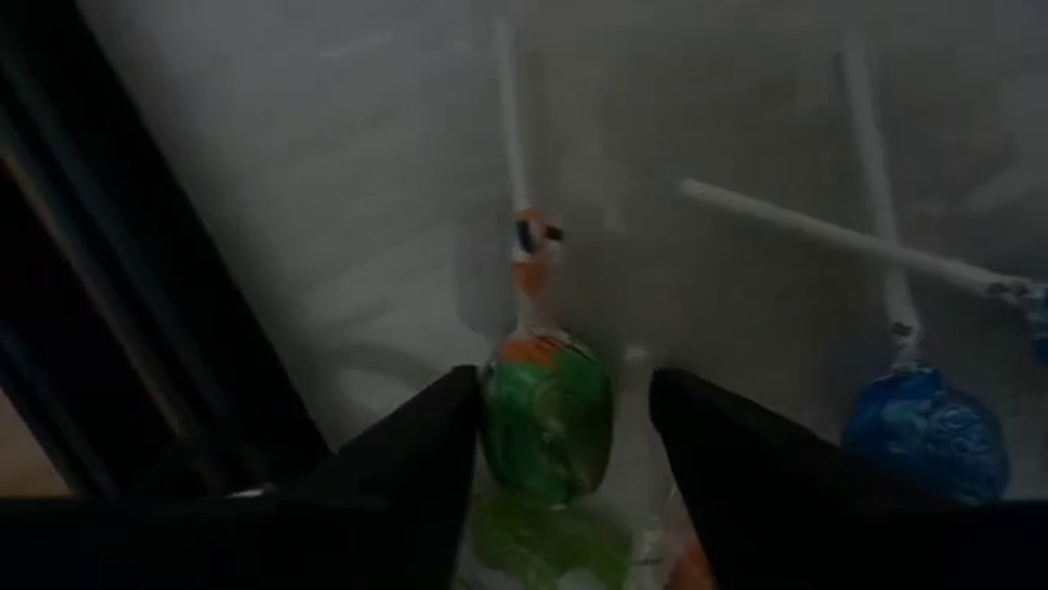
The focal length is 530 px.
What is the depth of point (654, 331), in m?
0.10
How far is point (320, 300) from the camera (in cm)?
11.9
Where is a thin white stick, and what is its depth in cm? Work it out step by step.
Location: (970, 277)
Edge pixels: (680, 190), (990, 283)
Apparent span = √((990 - 680)² + (283 - 190)²) = 324 px
True span ≈ 5.1 cm
Distance = focal length × true span / apparent span = 530 × 5.1 / 324 = 8.3 cm
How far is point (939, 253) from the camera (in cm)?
8.4
